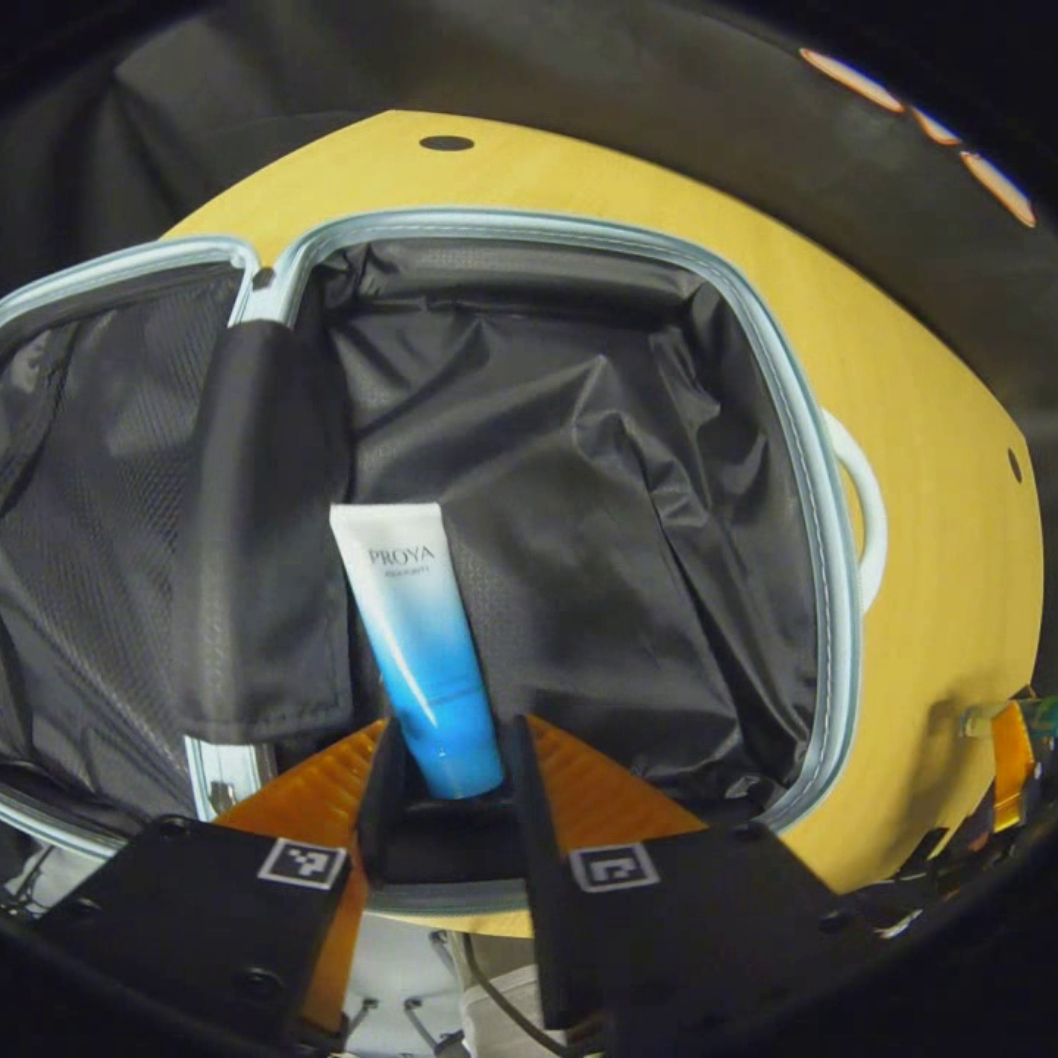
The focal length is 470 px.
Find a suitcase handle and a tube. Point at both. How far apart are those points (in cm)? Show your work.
Suitcase handle: pixel (848, 453), depth ≈ 18.0 cm
Tube: pixel (390, 534), depth ≈ 17.2 cm
Offset in the image plane ≈ 23.0 cm
Depth offset = 18.0 - 17.2 = 0.8 cm
Straight-line distance = √(offset in the image plane² + depth offset²) = √(23.0² + 0.8²) = 23.0 cm
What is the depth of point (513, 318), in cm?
21.9
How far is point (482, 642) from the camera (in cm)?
18.7
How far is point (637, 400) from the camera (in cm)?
21.5
